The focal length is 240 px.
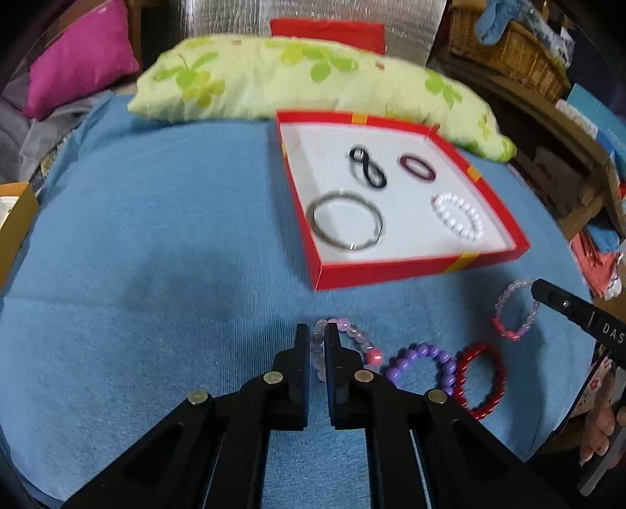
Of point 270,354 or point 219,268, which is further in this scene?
point 219,268

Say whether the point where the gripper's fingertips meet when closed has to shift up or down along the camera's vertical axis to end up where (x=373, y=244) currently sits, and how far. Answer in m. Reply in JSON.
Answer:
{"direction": "up", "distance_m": 0.054}

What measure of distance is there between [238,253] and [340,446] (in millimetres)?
151

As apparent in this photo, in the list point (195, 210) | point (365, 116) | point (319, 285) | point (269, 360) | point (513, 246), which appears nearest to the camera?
point (269, 360)

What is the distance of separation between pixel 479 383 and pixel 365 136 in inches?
13.03

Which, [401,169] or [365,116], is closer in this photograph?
[401,169]

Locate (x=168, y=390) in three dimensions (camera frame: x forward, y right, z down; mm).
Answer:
(115, -89, 76)

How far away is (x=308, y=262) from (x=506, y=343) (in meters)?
0.194

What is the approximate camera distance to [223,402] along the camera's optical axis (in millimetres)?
66

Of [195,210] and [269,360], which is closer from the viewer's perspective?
[269,360]

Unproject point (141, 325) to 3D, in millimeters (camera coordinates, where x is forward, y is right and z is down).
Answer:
(134, -120, 40)

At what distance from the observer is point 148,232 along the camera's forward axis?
0.177 metres

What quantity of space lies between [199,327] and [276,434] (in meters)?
0.083

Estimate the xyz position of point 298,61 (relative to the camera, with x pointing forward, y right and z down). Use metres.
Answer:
(0.260, -0.021, -0.309)

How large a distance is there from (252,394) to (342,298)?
10.8 centimetres

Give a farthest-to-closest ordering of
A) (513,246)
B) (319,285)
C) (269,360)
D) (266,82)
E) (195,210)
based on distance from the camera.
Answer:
(266,82)
(513,246)
(195,210)
(319,285)
(269,360)

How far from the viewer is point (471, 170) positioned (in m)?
0.272

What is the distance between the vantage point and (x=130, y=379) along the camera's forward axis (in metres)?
0.113

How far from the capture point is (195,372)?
125 mm

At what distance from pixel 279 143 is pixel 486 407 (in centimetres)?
35.0

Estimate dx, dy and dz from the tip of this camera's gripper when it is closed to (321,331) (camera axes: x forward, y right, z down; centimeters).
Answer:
(1.4, 0.6, 0.4)

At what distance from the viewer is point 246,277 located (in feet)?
0.545

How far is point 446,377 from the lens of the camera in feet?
0.442

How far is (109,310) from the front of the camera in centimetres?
13.4

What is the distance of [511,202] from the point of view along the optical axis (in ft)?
1.010

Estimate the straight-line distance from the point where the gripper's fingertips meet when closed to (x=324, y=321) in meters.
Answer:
0.023

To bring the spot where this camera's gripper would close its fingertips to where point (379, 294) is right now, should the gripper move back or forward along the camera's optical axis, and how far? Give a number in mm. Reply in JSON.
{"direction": "forward", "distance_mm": 39}
